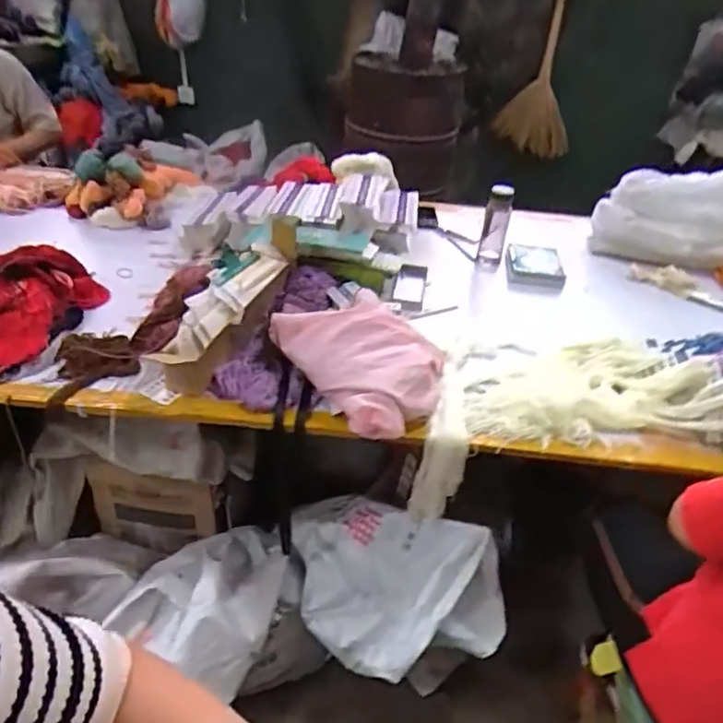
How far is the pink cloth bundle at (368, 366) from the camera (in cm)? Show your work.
Edges: (286, 313), (397, 439)
True span: about 33.6 cm
Span in the image = sqrt((397 - 286)^2 + (439 - 313)^2) = 168 px
Focal length: about 610 px
Depth = focal length * true span / span in the image = 610 * 33.6 / 168 = 122.0 cm
